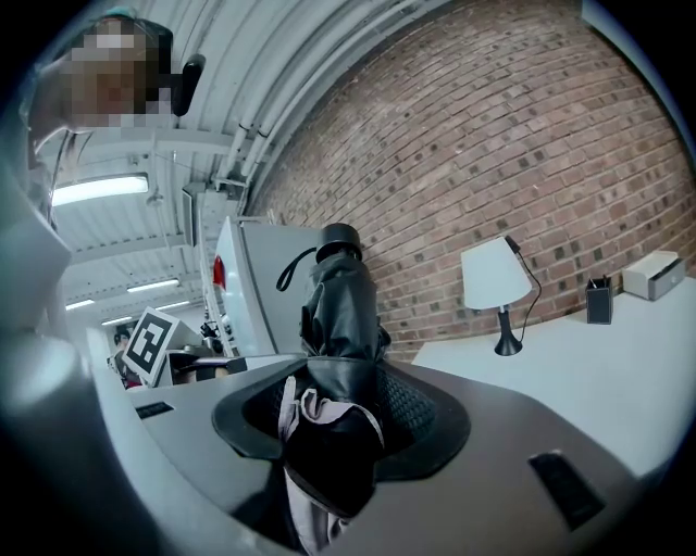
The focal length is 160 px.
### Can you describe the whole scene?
A wide fisheye view shows a folded black umbrella standing upright in front of the camera, with some black and pale fabric below it. To the right, a white table along a brick wall holds a lamp and a few small items. The left side opens onto a room with ceiling lights and a person whose face is blurred out.

### If I'm looking through this camera, how far away is the umbrella near 340,315?
About 0.103 m.

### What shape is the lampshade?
It is a tapered cone with its top cut off, narrower at the top than at the bottom.

### Find the depth of the point at 287,306.
About 0.625 m.

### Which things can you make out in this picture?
I can see a folded umbrella, a table lamp, a dark pen holder, a small pale box, a white table, a black-and-white square marker, ceiling lights and part of a person.

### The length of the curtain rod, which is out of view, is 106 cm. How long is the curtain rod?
106 cm

### Which one is closer up, the point at 257,185 or the point at 399,146?
The point at 399,146.

